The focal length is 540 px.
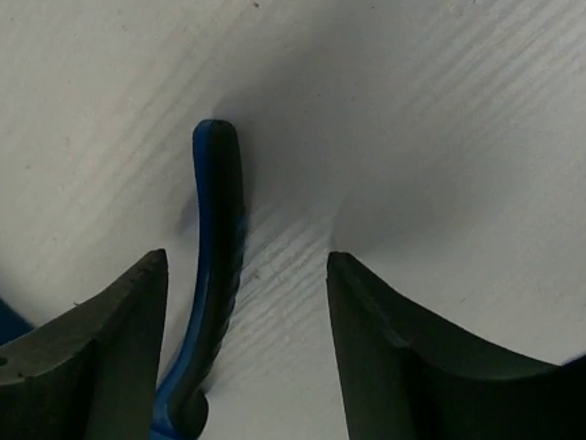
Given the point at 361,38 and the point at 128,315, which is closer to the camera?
the point at 128,315

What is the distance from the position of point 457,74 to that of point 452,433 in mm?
90

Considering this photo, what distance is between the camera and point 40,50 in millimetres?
134

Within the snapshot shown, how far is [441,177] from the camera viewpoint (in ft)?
0.468

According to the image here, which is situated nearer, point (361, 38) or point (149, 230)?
point (361, 38)

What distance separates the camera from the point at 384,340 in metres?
0.094

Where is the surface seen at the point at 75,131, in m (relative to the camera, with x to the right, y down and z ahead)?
(-0.061, -0.025, 0.143)

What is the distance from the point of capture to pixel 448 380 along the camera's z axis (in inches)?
2.69

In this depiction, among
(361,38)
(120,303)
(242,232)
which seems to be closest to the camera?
(120,303)

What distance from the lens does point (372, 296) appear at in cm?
11.3

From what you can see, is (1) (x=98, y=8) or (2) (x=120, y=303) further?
(1) (x=98, y=8)

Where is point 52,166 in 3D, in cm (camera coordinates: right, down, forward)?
(-6.9, -1.5, 14.8)

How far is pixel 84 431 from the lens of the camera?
0.081 meters

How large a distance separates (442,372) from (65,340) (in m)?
0.059

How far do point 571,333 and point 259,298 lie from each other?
9.1cm

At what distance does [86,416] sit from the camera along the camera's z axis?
0.082m

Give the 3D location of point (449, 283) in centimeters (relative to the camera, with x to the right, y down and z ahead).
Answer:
(4.4, 1.8, 15.7)

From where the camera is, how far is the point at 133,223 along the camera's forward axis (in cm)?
15.5

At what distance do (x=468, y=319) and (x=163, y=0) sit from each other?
123mm

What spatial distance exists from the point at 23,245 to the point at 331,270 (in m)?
0.096

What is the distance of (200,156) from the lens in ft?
0.450

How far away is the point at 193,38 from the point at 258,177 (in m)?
0.040

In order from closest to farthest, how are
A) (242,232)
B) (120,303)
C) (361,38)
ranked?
(120,303), (361,38), (242,232)
